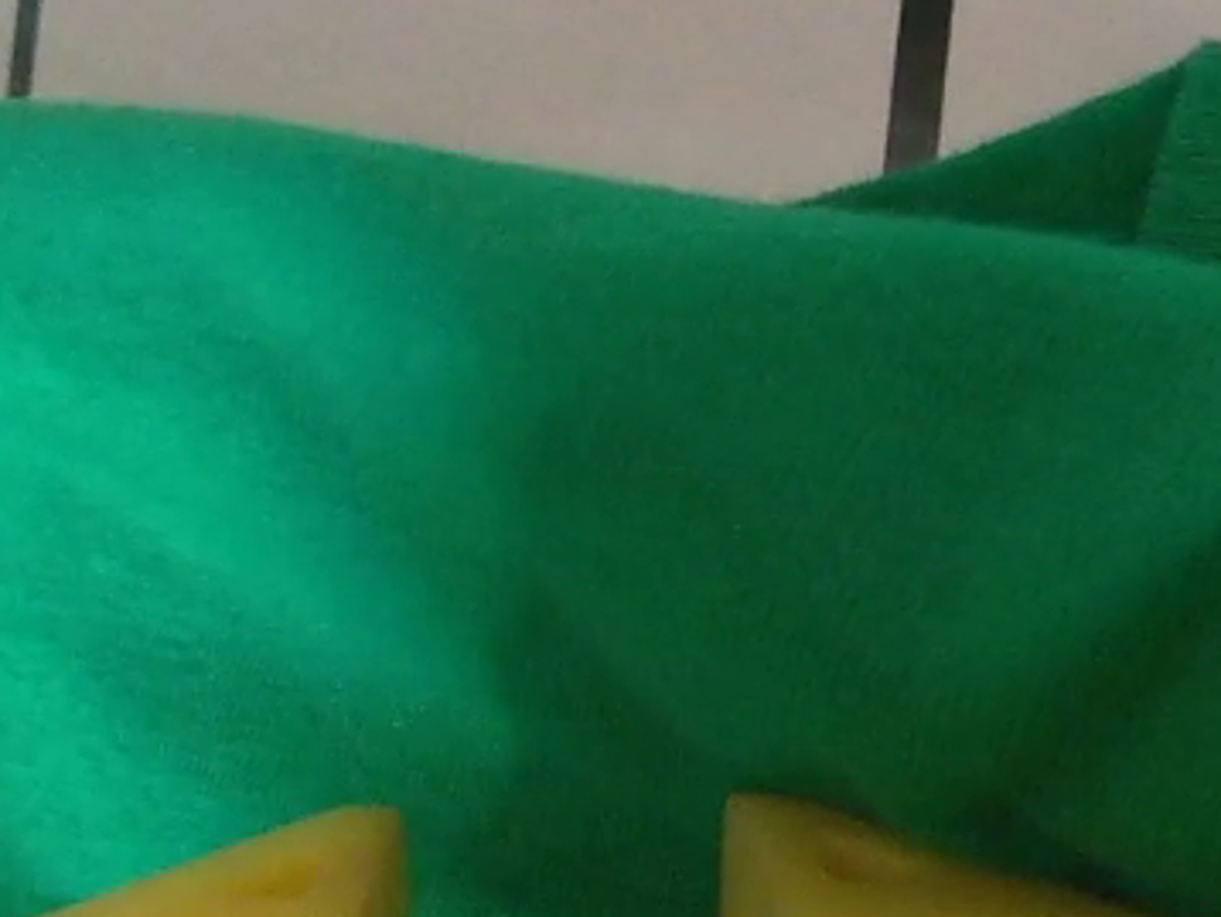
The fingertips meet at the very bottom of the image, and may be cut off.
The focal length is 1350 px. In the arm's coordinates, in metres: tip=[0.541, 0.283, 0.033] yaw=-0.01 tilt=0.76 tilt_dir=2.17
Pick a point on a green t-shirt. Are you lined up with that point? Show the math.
Green t-shirt: pixel (301, 427)
Spot straight below the gripper: (590, 861)
Gap right in the image ≈ -0.021 m
Gap up in the image ≈ 0.032 m
Image right, in the arm's axes = (cos(yaw), sin(yaw)) = (cos(-0.01), sin(-0.01)) = (1.000, -0.010)
Image up, in the arm's axes = (-sin(yaw), cos(yaw)) = (0.010, 1.000)
Move = gap right · image right + gap up · image up = -0.021 · (1.000, -0.010) + 0.032 · (0.010, 1.000) = (-0.021, 0.032) m
New position = tip + move = (0.541, 0.283) + (-0.021, 0.032) = (0.520, 0.315) m
Distance to move = √((-0.021)² + 0.032²) = 0.038 m
Lined up (within 0.02 m)? 0.038 ≥ 0.02, so no
